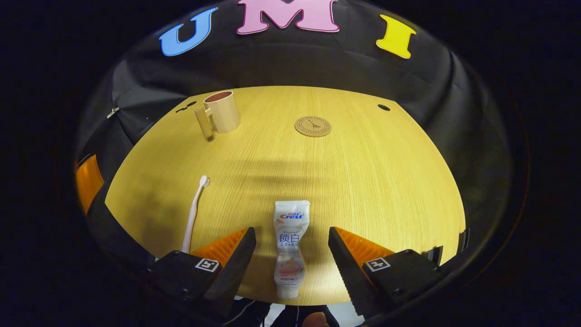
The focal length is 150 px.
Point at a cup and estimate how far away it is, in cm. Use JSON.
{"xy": [219, 111], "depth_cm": 28.2}
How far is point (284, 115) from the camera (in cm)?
37.5
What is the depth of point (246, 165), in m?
0.261
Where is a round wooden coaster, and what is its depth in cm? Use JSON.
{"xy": [311, 125], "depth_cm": 33.5}
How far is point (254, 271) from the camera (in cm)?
14.1
